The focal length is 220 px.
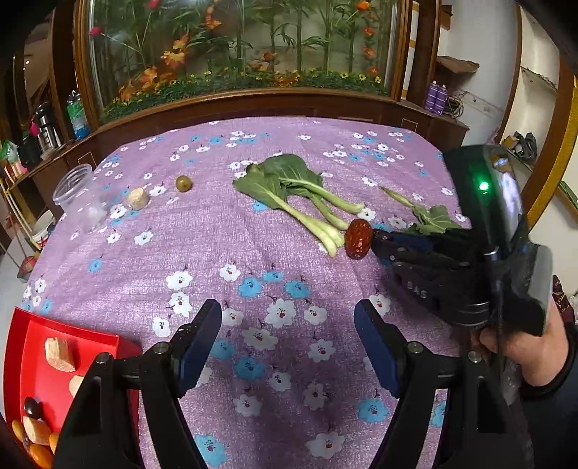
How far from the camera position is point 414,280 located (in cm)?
12.6

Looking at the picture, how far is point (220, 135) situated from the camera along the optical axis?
42.9 cm

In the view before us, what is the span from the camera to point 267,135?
1.405 ft

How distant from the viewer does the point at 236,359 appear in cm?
15.1

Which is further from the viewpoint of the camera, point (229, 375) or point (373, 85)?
point (373, 85)

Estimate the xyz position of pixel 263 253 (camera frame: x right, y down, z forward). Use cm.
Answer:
(-2.5, 1.0, 22.0)

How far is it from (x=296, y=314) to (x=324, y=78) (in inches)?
49.82

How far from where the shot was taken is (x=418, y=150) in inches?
16.92

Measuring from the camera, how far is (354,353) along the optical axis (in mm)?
155

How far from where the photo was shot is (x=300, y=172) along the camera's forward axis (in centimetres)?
28.8

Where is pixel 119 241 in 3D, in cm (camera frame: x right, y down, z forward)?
(-21.7, -0.2, 22.5)

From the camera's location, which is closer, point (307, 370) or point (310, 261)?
point (307, 370)

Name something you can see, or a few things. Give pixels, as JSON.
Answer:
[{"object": "red tray", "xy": [43, 357]}]

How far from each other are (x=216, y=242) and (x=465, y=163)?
0.744ft

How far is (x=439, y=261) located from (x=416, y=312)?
70 millimetres

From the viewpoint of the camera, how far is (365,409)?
12.3cm

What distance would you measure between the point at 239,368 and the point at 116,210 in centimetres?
29.5

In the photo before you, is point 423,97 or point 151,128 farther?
point 423,97
